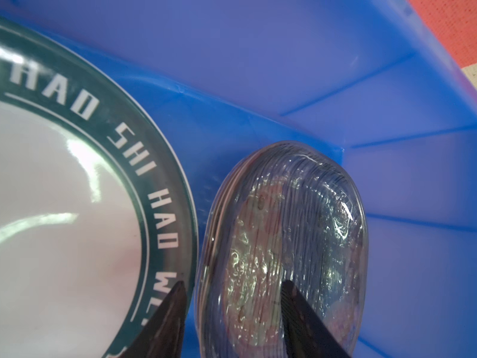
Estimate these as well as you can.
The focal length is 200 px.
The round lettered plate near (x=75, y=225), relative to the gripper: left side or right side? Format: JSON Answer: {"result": "left"}
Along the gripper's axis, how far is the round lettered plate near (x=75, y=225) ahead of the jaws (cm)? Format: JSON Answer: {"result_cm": 1.1}
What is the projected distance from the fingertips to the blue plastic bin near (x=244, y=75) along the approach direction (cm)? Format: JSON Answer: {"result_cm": 5.5}
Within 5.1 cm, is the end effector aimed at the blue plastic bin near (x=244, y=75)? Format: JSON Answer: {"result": false}
